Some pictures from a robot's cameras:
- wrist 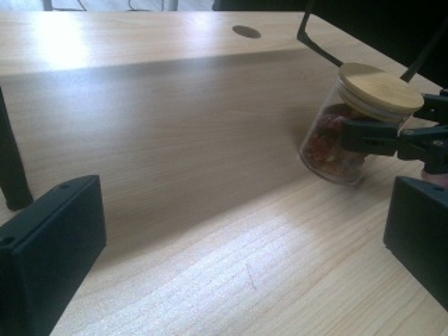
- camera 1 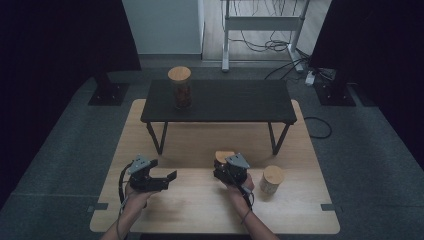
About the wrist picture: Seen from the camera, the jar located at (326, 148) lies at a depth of 25 centimetres.
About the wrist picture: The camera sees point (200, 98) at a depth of 31 centimetres.
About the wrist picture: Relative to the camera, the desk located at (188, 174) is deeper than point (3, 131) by 9 centimetres.
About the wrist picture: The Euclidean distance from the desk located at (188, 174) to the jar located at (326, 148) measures 11 centimetres.
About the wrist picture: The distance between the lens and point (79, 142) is 23 centimetres.
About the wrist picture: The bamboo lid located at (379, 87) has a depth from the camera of 22 centimetres.
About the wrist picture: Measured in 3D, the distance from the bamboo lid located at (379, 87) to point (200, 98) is 16 centimetres.
